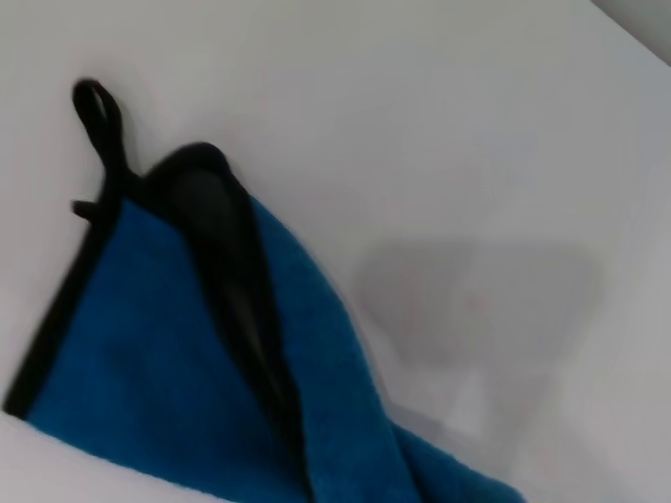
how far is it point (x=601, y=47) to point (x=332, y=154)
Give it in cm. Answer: ~18.2 cm
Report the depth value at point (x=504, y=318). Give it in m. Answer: ~0.327 m
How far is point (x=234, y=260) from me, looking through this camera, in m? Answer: ~0.275 m
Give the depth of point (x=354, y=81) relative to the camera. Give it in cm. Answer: ~31.5 cm
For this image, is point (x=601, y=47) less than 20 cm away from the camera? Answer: no
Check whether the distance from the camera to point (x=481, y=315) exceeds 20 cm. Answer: yes
